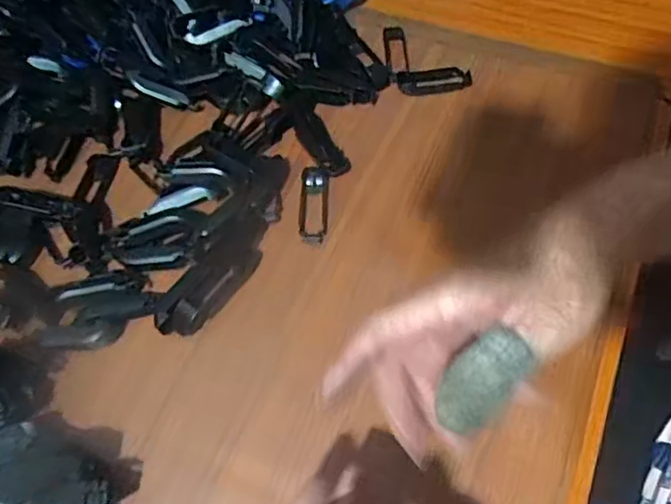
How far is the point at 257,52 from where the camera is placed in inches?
17.07

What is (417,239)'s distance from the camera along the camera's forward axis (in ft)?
1.282

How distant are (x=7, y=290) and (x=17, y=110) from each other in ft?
0.452

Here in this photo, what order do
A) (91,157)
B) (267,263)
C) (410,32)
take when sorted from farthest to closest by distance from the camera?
(410,32) > (91,157) > (267,263)

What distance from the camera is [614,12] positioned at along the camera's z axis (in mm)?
478

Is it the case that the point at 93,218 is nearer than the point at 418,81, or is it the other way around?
the point at 93,218

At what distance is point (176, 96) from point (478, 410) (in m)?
0.325

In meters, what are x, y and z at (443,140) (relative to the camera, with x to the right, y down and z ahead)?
(0.080, -0.082, 0.421)

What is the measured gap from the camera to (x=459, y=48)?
0.461m

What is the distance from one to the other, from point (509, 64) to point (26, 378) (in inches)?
15.98

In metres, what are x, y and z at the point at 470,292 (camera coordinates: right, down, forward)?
(0.056, 0.017, 0.236)

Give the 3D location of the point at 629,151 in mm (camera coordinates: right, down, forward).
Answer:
(214, -73, 413)

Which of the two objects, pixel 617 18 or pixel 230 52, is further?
pixel 617 18

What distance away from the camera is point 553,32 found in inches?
18.51

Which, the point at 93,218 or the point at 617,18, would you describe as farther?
the point at 617,18

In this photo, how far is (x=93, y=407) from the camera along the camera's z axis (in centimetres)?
33.7

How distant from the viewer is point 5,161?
0.406 metres

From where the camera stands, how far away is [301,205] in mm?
390

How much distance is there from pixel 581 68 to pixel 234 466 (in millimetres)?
381

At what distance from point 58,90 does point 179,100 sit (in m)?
0.092

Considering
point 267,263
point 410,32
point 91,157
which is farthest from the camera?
point 410,32

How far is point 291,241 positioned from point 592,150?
23.0 cm

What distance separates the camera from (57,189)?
16.57 inches
